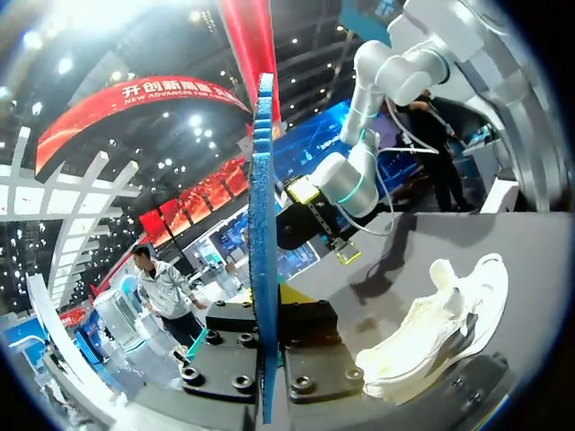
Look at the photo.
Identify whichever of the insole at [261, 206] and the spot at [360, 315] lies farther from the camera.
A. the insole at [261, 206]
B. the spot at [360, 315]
B
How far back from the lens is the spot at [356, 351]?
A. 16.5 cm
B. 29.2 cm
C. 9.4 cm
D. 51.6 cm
B
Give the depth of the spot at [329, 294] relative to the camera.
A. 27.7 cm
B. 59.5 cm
B
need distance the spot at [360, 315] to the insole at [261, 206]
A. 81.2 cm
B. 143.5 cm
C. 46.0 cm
C
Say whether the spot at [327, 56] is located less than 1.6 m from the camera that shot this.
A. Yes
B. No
B
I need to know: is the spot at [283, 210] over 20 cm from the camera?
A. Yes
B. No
A
